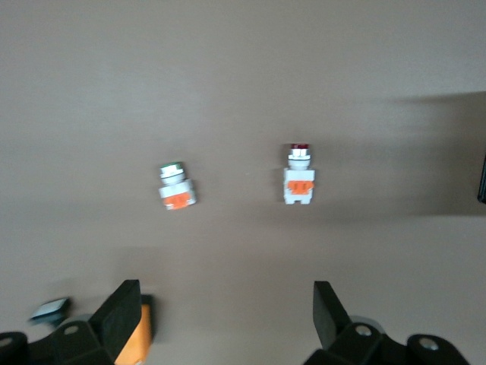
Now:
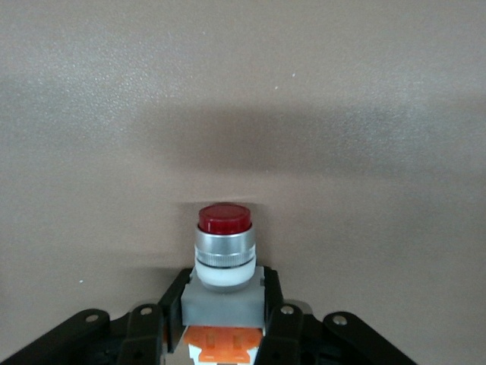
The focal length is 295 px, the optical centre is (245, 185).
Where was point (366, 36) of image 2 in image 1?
[344, 80]
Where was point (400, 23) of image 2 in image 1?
[355, 75]
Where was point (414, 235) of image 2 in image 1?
[370, 151]
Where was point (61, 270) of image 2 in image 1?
[240, 169]
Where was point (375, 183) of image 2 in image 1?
[352, 131]
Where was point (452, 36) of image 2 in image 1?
[374, 77]
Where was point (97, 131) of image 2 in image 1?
[255, 118]
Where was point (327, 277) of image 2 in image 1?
[337, 169]
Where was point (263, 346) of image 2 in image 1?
on the gripper
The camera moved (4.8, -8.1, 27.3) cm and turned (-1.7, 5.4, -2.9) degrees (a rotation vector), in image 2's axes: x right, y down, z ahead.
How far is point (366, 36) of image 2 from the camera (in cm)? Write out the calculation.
In image 1: (344, 80)
Lens distortion: small
With the camera's turn undone = (344, 80) rotated by (1.7, -5.4, 2.9) degrees = (320, 77)
Shift in x = 320 - 366 = -46 px
Pixels from centre = 320 - 245 = 75 px
Depth = (focal length * move right - pixels from centre * move ahead) / shift = (295 * 4.8 - 75 * 27.3) / (-46) = (1416 - 2047.5) / (-46) = -631.5 / (-46) = 13.7 cm
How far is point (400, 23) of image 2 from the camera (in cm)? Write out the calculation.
In image 1: (355, 75)
Lens distortion: small
With the camera's turn undone = (355, 75) rotated by (1.7, -5.4, 2.9) degrees = (331, 73)
Shift in x = 331 - 400 = -69 px
Pixels from centre = 331 - 245 = 86 px
Depth = (focal length * move right - pixels from centre * move ahead) / shift = (295 * 4.8 - 86 * 27.3) / (-69) = (1416 - 2347.8) / (-69) = -931.8 / (-69) = 13.5 cm
